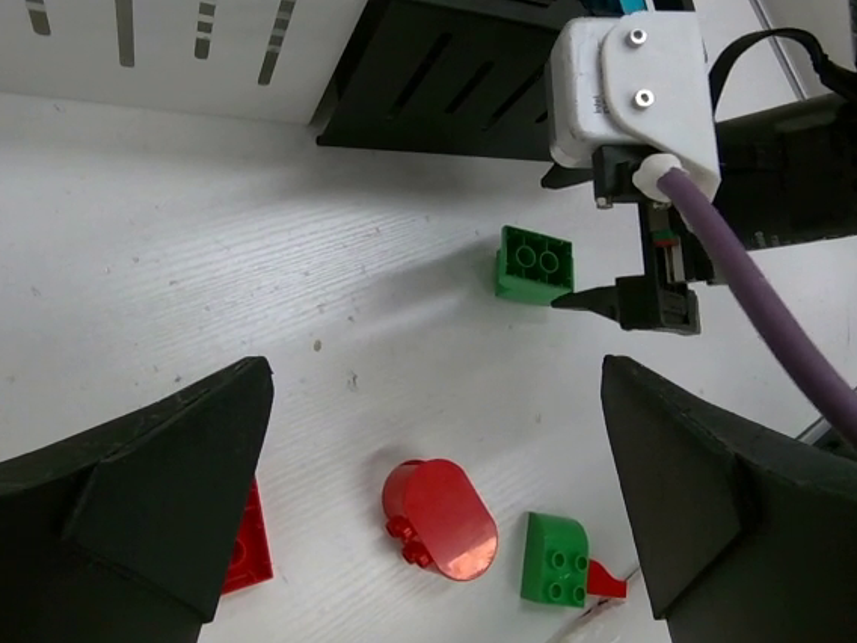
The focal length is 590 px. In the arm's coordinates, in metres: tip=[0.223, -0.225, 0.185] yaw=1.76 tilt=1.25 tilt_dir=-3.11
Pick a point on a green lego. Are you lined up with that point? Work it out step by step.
Green lego: at (533, 272)
Going straight down, the gripper lands at: (293, 438)
Offset right in the picture: about 0.126 m
Offset up in the picture: about 0.099 m
Picture right, in the arm's axes = (cos(yaw), sin(yaw)) = (cos(1.76), sin(1.76)) = (-0.188, 0.982)
Picture up, in the arm's axes = (-sin(yaw), cos(yaw)) = (-0.982, -0.188)
Move = offset right * picture right + offset up * picture up = 0.126 * (-0.188, 0.982) + 0.099 * (-0.982, -0.188) = (-0.121, 0.105) m
New position = tip + move = (0.223, -0.225) + (-0.121, 0.105) = (0.102, -0.120) m
Distance to move = sqrt((-0.121)^2 + 0.105^2) = 0.160 m
Lined up (within 0.02 m)? 0.160 >= 0.02, so no
